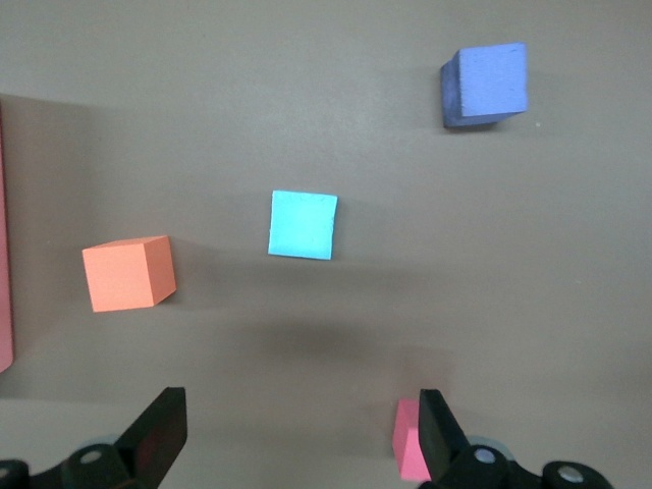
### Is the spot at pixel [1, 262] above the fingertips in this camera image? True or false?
True.

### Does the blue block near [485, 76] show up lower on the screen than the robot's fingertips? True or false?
False.

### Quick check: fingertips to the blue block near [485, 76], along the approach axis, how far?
20.0 cm in the pointing direction.

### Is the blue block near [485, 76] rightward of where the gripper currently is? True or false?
true

